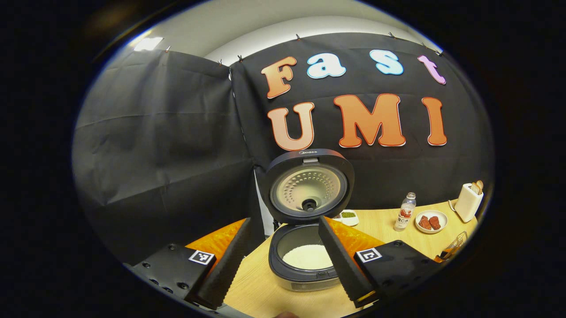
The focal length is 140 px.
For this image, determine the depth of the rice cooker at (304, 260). Around 31.5cm.
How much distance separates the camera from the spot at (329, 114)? Around 70.9cm.
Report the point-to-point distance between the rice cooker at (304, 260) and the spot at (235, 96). Around 132.8cm.
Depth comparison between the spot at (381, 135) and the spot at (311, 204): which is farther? The spot at (381, 135).
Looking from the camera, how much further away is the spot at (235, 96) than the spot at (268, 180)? Around 72.8cm.
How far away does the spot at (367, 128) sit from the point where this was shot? Around 61.4cm.
